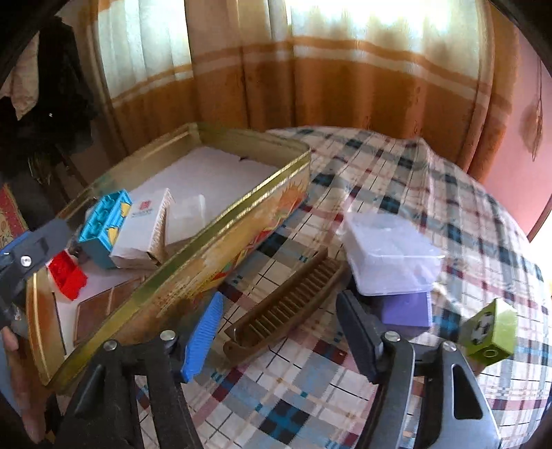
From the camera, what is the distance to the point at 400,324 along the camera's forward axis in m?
0.10

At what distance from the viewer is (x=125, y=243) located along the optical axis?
0.437 feet

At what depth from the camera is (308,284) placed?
0.13 metres

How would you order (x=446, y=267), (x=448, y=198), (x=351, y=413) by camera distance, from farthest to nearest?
(x=448, y=198) → (x=446, y=267) → (x=351, y=413)

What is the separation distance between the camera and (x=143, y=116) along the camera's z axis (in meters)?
0.80

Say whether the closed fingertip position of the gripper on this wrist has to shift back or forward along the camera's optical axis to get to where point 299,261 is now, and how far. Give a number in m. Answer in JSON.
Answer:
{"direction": "forward", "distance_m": 0.032}

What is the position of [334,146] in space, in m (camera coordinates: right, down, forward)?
(0.079, -0.131, 0.276)

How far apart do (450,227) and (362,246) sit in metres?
0.15

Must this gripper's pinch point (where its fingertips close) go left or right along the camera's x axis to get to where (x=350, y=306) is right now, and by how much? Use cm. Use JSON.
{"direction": "right", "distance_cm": 3.2}

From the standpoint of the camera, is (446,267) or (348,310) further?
(446,267)

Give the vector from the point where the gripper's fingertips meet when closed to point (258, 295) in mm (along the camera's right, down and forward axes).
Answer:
(-15, 4, 16)

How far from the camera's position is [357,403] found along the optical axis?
90 mm

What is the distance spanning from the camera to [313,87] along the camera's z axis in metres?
0.47

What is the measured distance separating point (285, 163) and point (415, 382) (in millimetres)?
222

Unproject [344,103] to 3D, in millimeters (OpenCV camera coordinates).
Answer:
(182, -369, 477)

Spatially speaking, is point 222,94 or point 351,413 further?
point 222,94

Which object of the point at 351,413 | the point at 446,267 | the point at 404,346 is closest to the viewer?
the point at 404,346

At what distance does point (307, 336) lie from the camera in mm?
123

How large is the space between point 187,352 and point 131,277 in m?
0.12

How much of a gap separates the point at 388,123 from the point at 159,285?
61.1 centimetres

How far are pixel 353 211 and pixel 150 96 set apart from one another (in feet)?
3.42

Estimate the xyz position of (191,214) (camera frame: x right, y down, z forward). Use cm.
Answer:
(-6.8, -1.9, 15.6)

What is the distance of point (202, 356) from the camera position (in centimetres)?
7.7

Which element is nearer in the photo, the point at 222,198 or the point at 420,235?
the point at 420,235

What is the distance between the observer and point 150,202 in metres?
0.16

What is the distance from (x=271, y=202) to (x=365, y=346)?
4.52 inches

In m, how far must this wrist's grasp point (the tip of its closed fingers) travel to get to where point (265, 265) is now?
0.04
